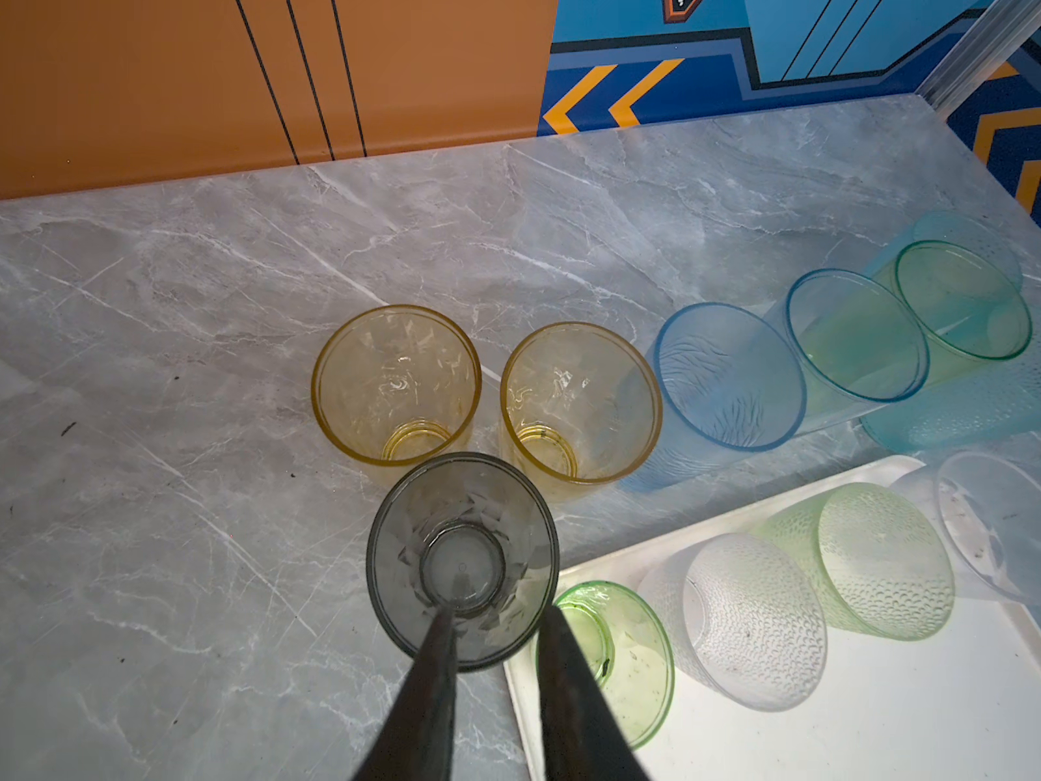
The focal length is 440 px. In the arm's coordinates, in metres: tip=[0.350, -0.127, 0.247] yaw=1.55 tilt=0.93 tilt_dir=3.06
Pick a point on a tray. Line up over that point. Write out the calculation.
Tray: pixel (968, 703)
Going straight down, the gripper lands at: (466, 624)
Gap right in the picture ≈ 0.351 m
Gap up in the picture ≈ -0.049 m
Picture right, in the arm's axes = (cos(yaw), sin(yaw)) = (cos(1.55), sin(1.55)) = (0.021, 1.000)
Picture up, in the arm's axes = (-sin(yaw), cos(yaw)) = (-1.000, 0.021)
Move = gap right × picture right + gap up × picture up = 0.351 × (0.021, 1.000) + (-0.049) × (-1.000, 0.021) = (0.056, 0.350) m
Target = tip + move = (0.350, -0.127) + (0.056, 0.350) = (0.406, 0.223) m
Distance to move = √(0.056² + 0.350²) = 0.354 m
Lined up to begin with (within 0.02 m)? 0.354 ≥ 0.02, so no
